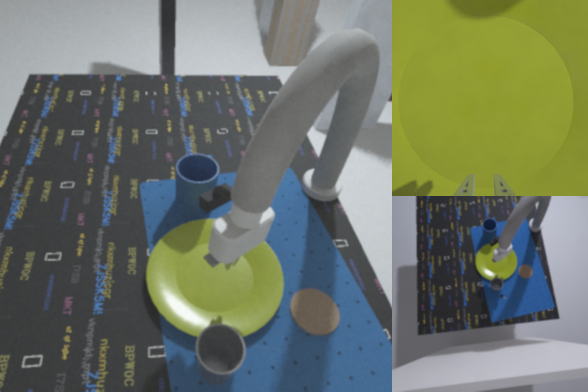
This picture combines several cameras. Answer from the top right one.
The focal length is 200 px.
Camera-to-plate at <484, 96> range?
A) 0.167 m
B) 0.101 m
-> A) 0.167 m
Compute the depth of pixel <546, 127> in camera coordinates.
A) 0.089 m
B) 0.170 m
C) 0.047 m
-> B) 0.170 m
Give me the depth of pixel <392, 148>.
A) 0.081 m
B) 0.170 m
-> B) 0.170 m
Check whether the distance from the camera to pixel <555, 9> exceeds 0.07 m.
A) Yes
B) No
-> A) Yes
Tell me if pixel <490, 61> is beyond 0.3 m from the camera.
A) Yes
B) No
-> B) No
